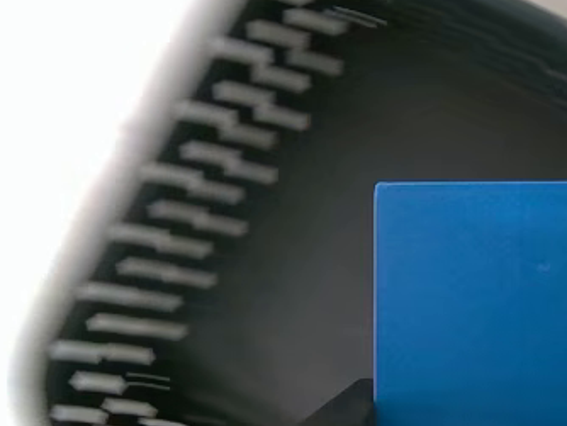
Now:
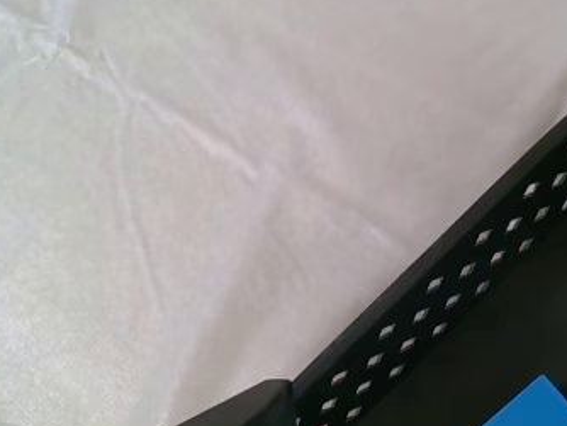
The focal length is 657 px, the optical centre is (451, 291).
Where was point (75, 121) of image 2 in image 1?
out of view
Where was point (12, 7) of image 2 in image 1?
out of view
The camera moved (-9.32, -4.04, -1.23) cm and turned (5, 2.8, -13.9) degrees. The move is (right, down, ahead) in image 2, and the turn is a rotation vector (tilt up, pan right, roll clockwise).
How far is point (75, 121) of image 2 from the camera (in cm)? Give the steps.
Match in image 1: out of view, so can't triangulate
Estimated depth ~ 37.0 cm
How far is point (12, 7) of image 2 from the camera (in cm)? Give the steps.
Match in image 1: out of view, so can't triangulate
Estimated depth ~ 41.0 cm
